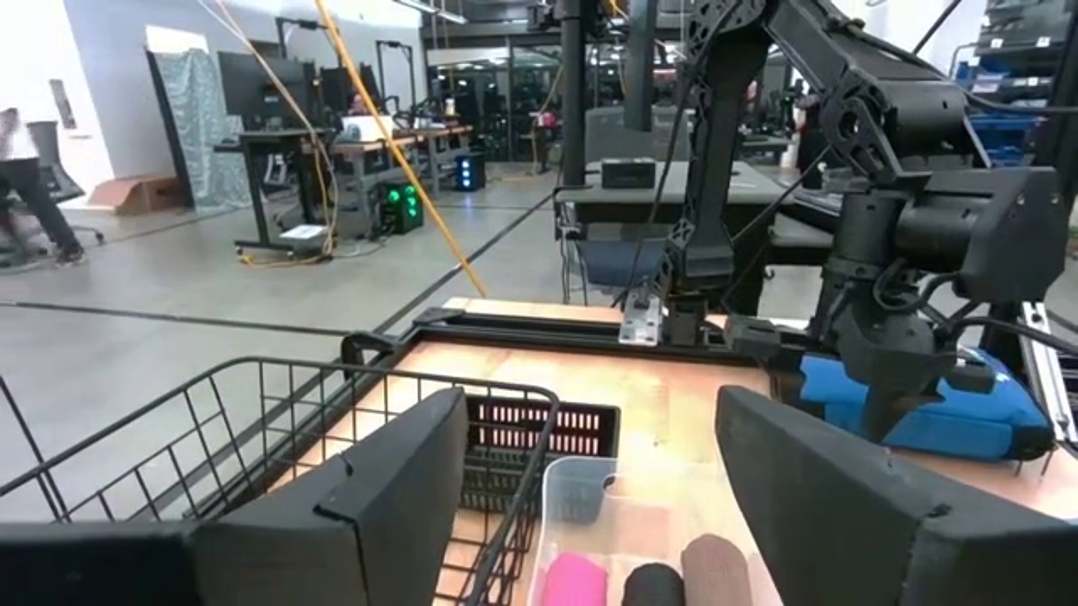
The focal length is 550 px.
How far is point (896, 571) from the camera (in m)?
0.06
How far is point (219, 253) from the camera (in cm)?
422.8
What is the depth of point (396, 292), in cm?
340.4
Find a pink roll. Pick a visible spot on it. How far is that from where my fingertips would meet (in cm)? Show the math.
Where the fingertips would meet: at (594, 404), depth ≈ 11.0 cm
Pink roll: at (575, 583), depth ≈ 32.5 cm
Forward = object depth − fingertip depth = 32.5 − 11.0 = 21.5 cm
Right of the fingertips ≈ 0.9 cm
Down from the fingertips ≈ 14.5 cm
Total distance = √(forward² + right² + down²) = √(21.5² + 0.9² + 14.5²) = 25.9 cm
